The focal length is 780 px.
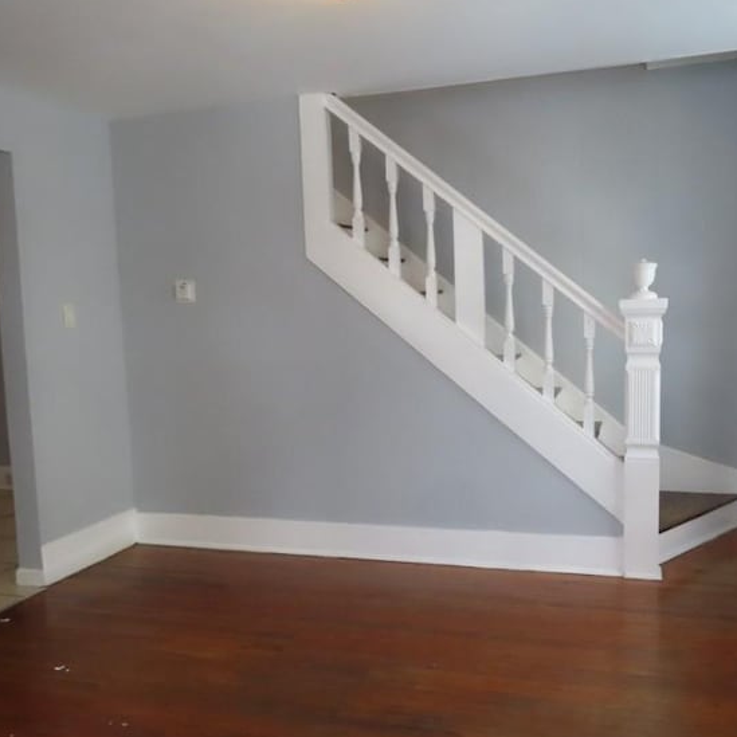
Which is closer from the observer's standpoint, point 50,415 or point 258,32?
point 258,32

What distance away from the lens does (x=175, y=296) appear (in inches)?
154

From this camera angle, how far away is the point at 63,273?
366 centimetres

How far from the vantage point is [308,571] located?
3.55 m

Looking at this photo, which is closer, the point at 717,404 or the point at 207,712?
the point at 207,712

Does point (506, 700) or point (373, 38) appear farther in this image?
point (373, 38)

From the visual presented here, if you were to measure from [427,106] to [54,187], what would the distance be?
6.49 feet

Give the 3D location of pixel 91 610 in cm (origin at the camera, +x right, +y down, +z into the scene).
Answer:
(-113, 99, 320)

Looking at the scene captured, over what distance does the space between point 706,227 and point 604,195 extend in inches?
21.0

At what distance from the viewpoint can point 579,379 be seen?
4183 millimetres

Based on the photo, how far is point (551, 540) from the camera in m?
3.42

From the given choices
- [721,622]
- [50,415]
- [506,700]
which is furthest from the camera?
[50,415]

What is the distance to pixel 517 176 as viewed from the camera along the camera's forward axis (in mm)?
4217

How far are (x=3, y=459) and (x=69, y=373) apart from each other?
2.19 metres

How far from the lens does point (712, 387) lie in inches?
158

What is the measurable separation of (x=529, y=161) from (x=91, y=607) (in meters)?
3.05

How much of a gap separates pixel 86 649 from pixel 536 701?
1620mm

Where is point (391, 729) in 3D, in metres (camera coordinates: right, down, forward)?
(0.07, 1.03, 2.21)

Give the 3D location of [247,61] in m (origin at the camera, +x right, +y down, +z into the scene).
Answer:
(-0.47, -1.19, 3.08)

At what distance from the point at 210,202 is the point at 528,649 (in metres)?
2.49

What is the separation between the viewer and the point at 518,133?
13.8 ft

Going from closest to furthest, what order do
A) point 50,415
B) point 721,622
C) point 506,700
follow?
point 506,700, point 721,622, point 50,415

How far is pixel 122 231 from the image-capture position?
3986mm
